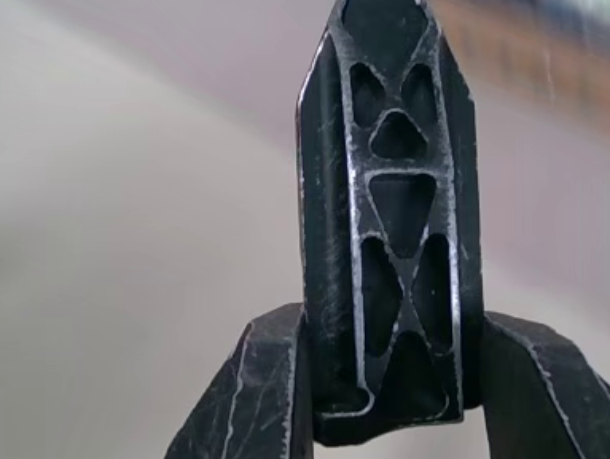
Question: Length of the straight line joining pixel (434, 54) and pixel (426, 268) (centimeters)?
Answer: 3.2 cm

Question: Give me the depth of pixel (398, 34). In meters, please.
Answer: 0.093 m

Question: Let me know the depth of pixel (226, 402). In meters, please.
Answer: 0.069 m

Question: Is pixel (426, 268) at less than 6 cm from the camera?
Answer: nope

